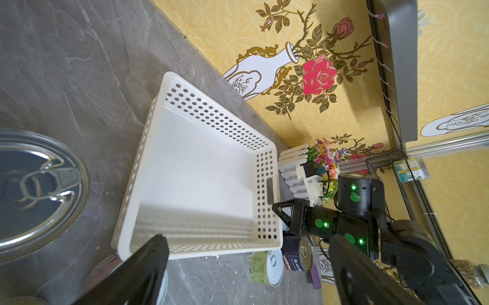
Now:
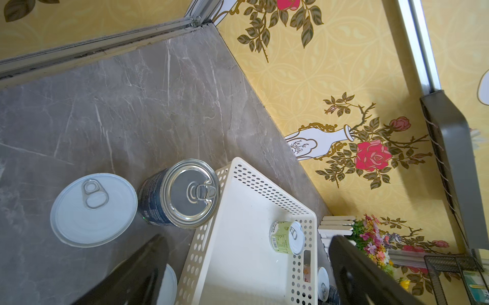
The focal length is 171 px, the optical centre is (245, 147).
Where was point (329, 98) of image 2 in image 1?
[263, 7]
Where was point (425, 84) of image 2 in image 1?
out of view
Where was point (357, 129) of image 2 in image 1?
[299, 45]
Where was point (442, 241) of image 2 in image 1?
[379, 143]
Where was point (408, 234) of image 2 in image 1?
[353, 146]
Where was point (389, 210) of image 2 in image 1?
[337, 129]
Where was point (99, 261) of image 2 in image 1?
out of view
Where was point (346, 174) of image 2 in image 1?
[296, 103]
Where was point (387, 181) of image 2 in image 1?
[334, 100]
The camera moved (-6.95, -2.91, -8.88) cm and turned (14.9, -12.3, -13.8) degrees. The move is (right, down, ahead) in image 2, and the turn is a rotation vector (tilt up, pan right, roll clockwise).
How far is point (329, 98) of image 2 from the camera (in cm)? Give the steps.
In image 1: (263, 7)
Lens distortion: small, but non-square pixels can throw off triangulation
Estimated depth ~ 52.8 cm
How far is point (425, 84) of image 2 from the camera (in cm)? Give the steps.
In image 1: out of view, so can't triangulate
Estimated depth ~ 39.6 cm
